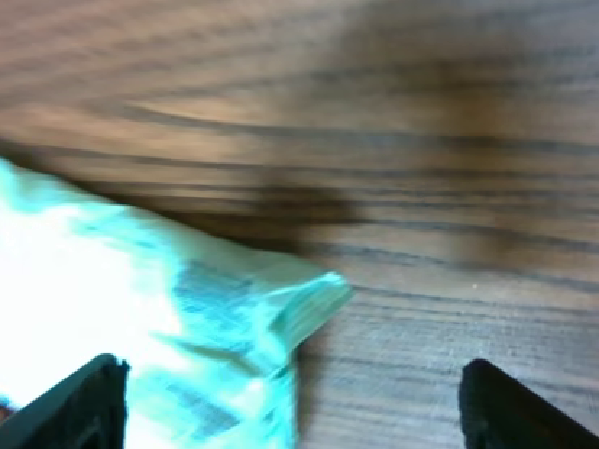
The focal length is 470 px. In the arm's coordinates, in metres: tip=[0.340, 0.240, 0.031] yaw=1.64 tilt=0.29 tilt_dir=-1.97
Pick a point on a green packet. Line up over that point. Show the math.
Green packet: at (83, 278)
Where the gripper would land: (330, 321)
Gap right in the picture ≈ -0.068 m
Gap up in the picture ≈ 0.006 m
Picture right, in the arm's axes = (cos(yaw), sin(yaw)) = (cos(1.64), sin(1.64)) = (-0.069, 0.998)
Picture up, in the arm's axes = (-sin(yaw), cos(yaw)) = (-0.998, -0.069)
Move = gap right · picture right + gap up · picture up = -0.068 · (-0.069, 0.998) + 0.006 · (-0.998, -0.069) = (-0.001, -0.068) m
Goal = tip + move = (0.340, 0.240) + (-0.001, -0.068) = (0.339, 0.172) m
Distance to move = √((-0.001)² + (-0.068)²) = 0.068 m
Lined up already (within 0.02 m)? 0.068 ≥ 0.02, so no
